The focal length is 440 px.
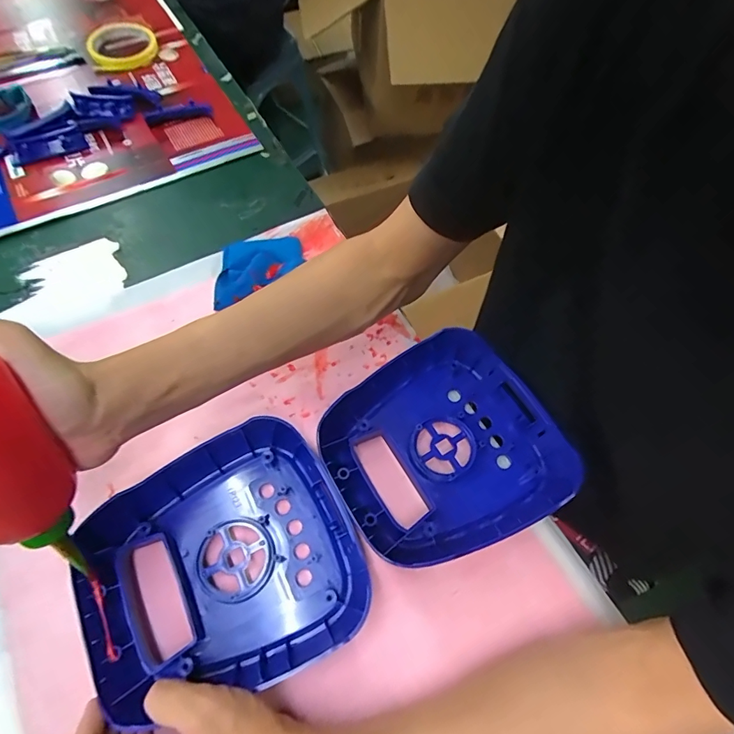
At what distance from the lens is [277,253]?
453 mm

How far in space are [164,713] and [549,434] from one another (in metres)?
0.319

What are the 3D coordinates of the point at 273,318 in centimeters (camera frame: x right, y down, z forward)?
(-6.8, -3.5, 32.0)

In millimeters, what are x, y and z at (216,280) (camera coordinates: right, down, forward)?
(-153, -88, 446)

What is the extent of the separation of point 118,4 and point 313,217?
61.0 centimetres

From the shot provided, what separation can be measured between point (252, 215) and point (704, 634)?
51.4 cm

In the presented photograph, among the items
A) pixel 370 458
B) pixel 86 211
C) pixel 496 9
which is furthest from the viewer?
pixel 496 9

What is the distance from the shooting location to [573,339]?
334mm

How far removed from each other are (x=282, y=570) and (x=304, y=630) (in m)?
0.042

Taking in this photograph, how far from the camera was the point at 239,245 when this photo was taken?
0.462 metres

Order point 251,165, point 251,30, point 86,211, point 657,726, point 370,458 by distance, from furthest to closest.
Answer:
1. point 251,30
2. point 251,165
3. point 86,211
4. point 370,458
5. point 657,726

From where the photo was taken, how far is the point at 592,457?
34.2 centimetres

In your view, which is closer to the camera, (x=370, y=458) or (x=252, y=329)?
(x=252, y=329)

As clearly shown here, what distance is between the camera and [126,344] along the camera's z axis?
419 millimetres

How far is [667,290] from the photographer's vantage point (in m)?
0.291

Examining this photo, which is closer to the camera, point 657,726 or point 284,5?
point 657,726

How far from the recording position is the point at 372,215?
1153 millimetres

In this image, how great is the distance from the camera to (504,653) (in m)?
0.303

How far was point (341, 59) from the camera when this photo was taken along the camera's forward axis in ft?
4.884

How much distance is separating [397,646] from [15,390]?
0.935 ft

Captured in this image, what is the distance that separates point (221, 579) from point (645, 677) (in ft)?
0.897

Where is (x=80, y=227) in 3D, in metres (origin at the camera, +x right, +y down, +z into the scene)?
(-0.312, -0.152, 0.480)

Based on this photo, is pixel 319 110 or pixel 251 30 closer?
pixel 251 30
